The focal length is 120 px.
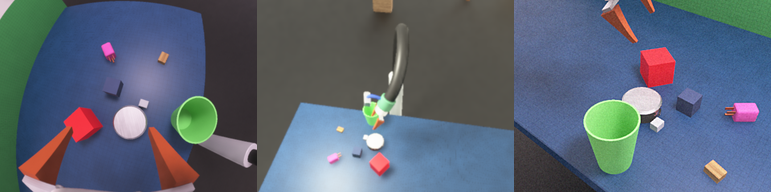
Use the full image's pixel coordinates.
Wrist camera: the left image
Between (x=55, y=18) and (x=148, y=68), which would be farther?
(x=55, y=18)

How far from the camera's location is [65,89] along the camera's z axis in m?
0.35

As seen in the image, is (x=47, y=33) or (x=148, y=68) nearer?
(x=148, y=68)

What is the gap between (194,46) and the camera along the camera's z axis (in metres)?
0.32

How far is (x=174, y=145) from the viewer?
28.0 centimetres

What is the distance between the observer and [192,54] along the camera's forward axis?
0.31 metres

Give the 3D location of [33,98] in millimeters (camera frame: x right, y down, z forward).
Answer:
(-400, 16, 375)

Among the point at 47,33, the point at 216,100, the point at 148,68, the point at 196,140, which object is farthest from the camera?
the point at 216,100

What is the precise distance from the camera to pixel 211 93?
2.938 ft

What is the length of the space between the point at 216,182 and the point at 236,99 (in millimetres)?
883

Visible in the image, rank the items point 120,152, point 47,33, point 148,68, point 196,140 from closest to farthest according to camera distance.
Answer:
point 196,140 → point 120,152 → point 148,68 → point 47,33

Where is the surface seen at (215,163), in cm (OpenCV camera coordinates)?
(84.7, 66.2, 77.0)

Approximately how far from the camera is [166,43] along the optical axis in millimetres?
332

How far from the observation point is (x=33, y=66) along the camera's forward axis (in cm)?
40.8

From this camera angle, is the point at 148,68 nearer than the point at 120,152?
No

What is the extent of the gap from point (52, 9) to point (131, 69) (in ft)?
1.77

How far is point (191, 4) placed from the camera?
1.09 metres

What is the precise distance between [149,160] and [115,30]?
1.412 feet

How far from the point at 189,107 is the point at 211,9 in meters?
1.82

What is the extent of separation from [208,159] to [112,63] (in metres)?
1.15

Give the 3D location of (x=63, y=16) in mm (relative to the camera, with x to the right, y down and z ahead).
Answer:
(-339, -421, 441)

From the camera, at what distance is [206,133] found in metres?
0.19

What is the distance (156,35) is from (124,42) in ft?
0.37
